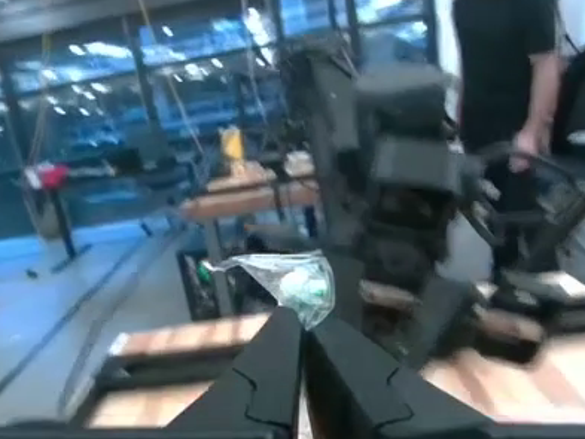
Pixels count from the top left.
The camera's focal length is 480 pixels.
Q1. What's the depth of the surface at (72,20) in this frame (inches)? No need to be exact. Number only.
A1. 161

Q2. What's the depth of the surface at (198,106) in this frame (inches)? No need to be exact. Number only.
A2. 167

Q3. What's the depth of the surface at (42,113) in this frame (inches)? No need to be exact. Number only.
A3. 169

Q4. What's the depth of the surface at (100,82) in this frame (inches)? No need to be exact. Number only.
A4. 167

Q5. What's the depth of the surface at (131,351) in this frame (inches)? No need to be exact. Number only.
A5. 29

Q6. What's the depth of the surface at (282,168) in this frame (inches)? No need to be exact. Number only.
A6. 85

